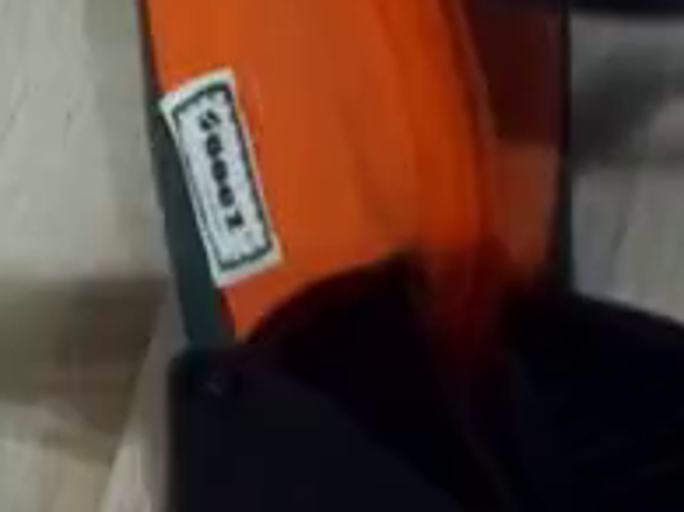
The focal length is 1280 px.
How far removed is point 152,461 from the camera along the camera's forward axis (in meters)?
0.270

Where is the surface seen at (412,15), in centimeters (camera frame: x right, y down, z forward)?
(0.9, -3.4, 18.4)

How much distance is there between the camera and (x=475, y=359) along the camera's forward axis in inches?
7.17

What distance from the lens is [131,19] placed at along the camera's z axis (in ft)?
0.924

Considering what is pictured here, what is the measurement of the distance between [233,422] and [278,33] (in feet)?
0.231

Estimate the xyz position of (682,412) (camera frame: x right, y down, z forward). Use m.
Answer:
(0.042, 0.019, 0.169)

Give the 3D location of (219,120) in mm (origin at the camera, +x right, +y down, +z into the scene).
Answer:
(-20, -22, 209)

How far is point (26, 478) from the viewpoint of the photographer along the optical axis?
0.266 m

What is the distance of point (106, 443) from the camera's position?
26.9cm

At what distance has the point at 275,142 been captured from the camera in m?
0.202

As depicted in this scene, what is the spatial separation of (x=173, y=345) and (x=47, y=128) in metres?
0.056

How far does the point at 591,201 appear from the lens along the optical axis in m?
0.289

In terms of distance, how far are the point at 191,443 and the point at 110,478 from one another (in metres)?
0.126

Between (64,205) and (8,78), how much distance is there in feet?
0.103

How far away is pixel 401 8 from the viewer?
184 millimetres

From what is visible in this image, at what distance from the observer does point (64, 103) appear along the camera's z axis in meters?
0.277

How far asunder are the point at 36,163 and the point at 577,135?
11.8 centimetres
